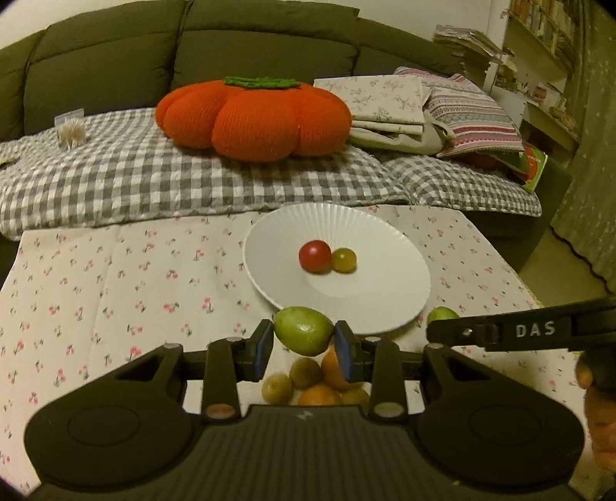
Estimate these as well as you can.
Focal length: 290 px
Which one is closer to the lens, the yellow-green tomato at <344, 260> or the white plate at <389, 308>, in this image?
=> The white plate is closer to the camera.
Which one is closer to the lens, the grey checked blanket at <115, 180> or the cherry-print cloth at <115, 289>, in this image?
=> The cherry-print cloth is closer to the camera.
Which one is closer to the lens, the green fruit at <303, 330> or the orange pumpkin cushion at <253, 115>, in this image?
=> The green fruit is closer to the camera.
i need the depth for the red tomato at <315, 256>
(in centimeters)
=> The red tomato at <315, 256> sits about 32.5 cm away.
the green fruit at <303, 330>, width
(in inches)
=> 1.3 in
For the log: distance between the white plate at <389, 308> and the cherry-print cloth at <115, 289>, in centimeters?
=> approx 30.4 cm
